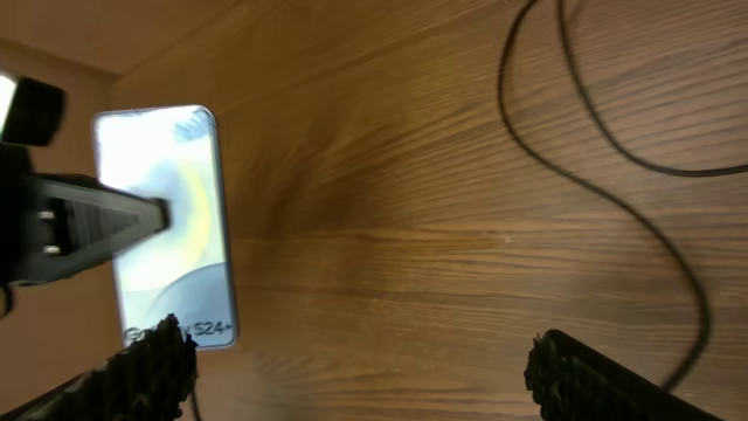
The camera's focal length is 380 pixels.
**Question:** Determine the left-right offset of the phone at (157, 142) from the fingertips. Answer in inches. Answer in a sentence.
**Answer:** Compared with the fingertips, the phone at (157, 142) sits off to the side by 5.3 in to the left.

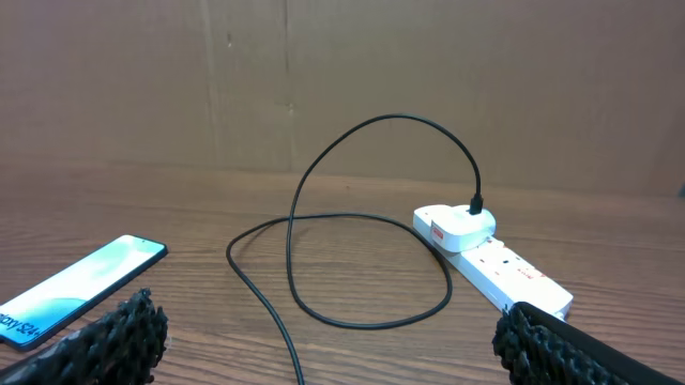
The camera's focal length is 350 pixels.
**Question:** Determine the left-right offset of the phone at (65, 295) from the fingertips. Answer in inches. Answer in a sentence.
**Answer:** Compared with the fingertips, the phone at (65, 295) sits off to the side by 10.8 in to the left.

